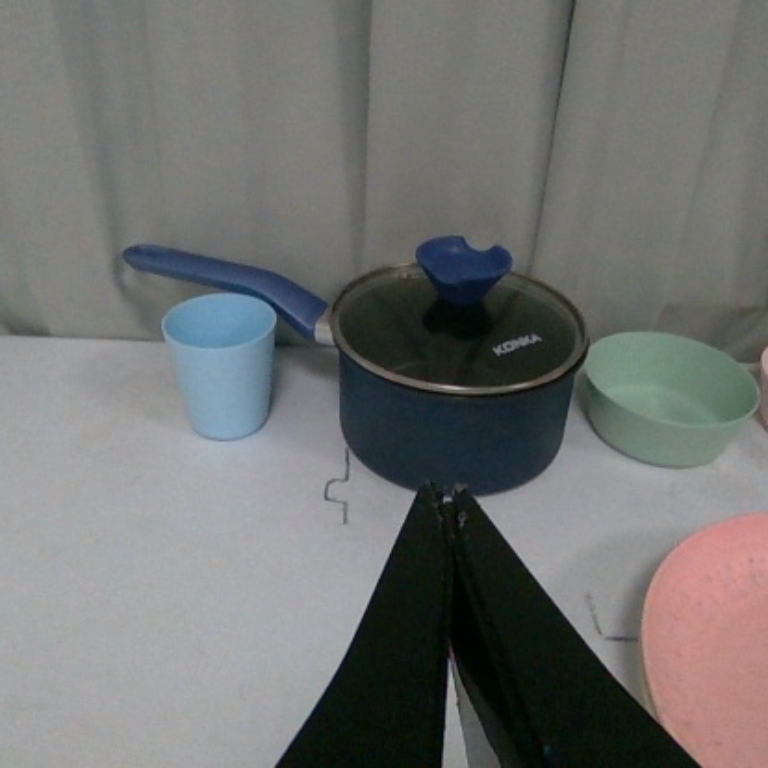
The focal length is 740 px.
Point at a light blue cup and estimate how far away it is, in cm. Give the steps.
Position in the image: (199, 331)
Edge pixels: (218, 294), (218, 438)
Span in pixels = 438 − 294 = 144 px
Real span ≈ 10.4 cm
Depth = focal length × real span ÷ span in pixels = 740 × 10.4 ÷ 144 = 53.4 cm
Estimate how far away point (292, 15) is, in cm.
46.6
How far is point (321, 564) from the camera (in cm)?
43.4
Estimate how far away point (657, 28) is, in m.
0.456
